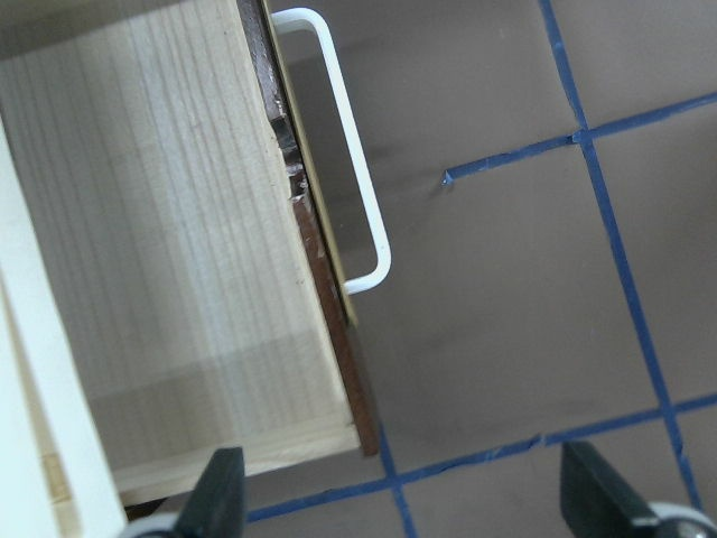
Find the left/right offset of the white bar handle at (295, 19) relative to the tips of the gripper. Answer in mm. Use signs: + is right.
-50

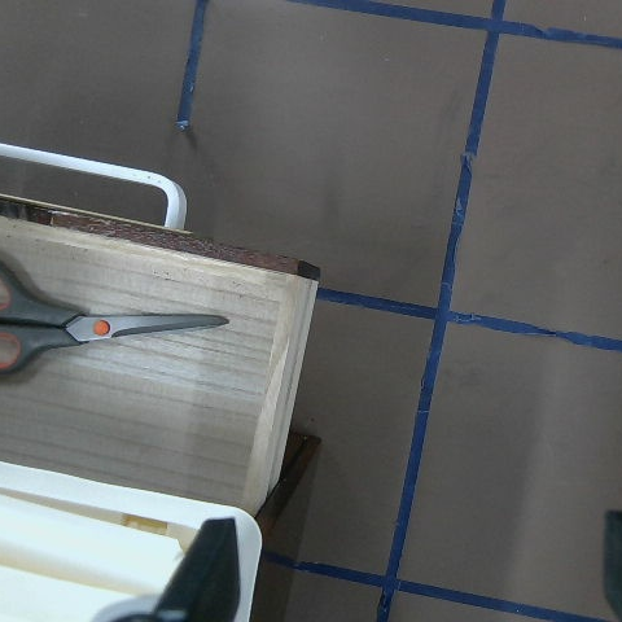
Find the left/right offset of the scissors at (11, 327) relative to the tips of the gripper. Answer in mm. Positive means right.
-252

